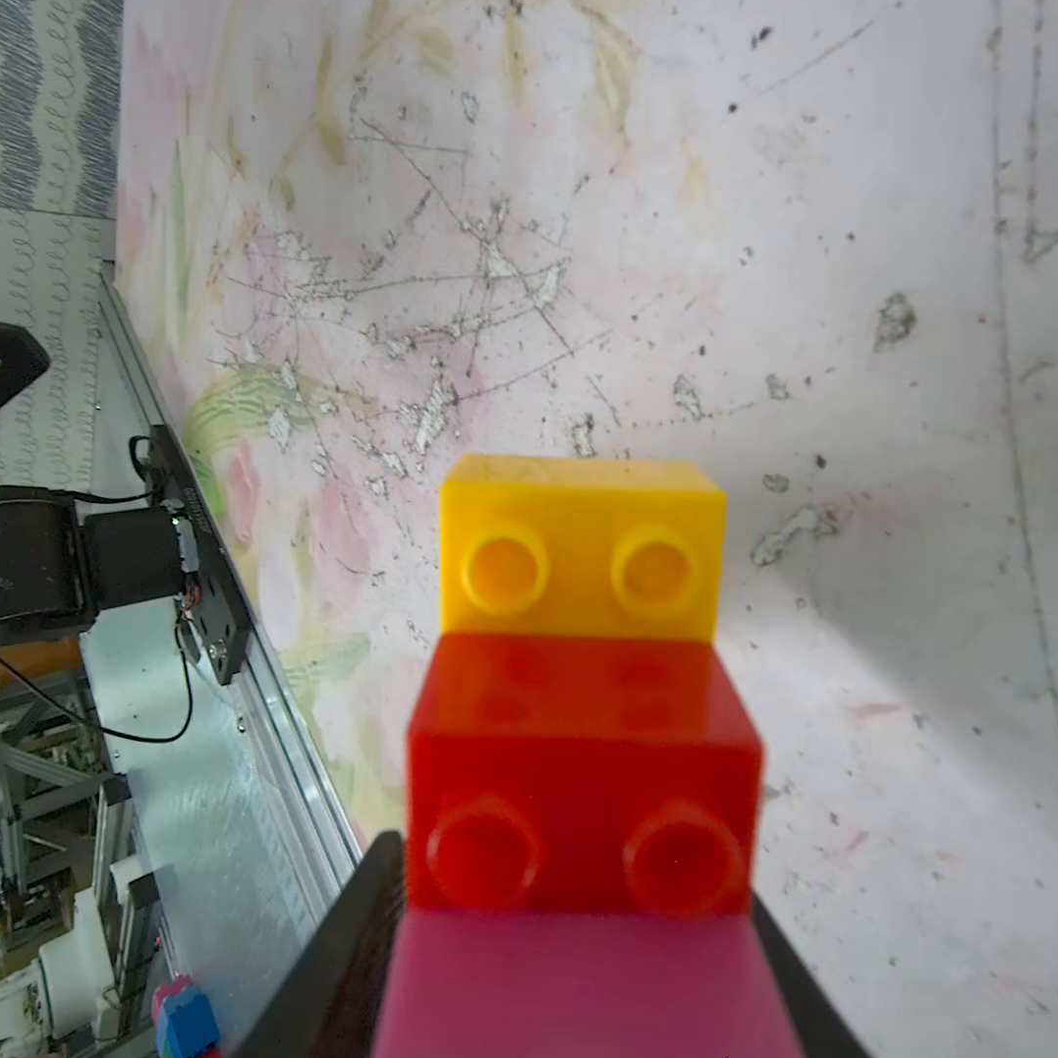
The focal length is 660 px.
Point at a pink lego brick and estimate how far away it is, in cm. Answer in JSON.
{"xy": [669, 1030], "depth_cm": 5.3}
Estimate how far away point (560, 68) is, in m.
0.19
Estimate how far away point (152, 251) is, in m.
0.50
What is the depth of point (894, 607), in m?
0.14
